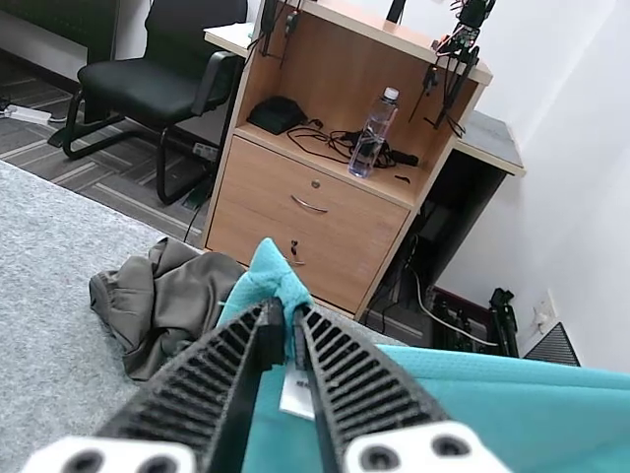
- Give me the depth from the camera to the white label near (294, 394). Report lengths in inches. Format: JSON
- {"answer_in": 5.0}
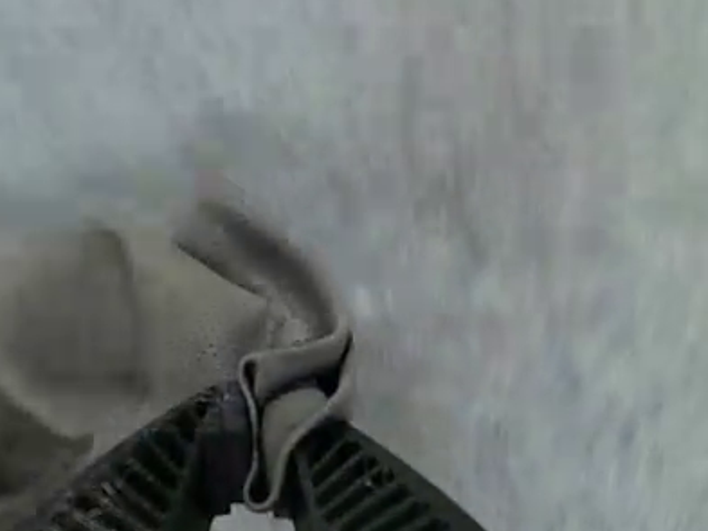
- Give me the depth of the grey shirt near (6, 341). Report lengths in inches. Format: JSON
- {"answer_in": 6.8}
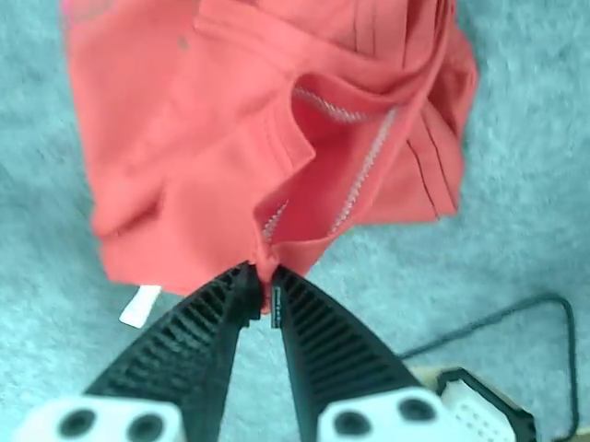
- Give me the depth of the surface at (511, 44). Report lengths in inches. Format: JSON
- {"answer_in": 7.2}
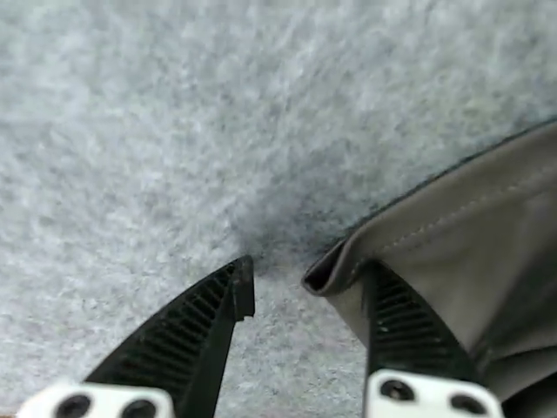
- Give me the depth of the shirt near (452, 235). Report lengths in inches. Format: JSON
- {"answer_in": 4.5}
